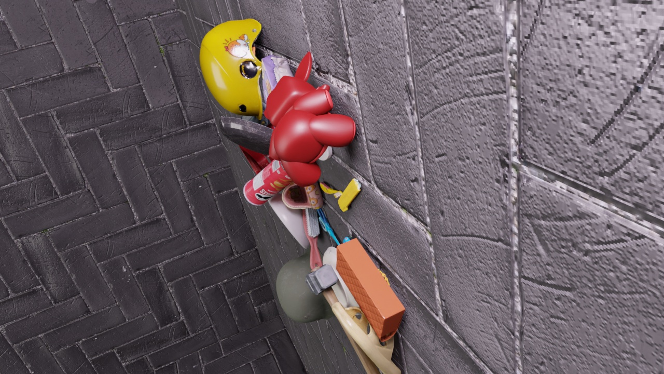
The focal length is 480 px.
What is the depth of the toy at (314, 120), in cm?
82.5
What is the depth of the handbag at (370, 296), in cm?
91.9
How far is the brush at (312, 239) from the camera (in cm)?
121.6
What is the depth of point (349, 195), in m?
0.899
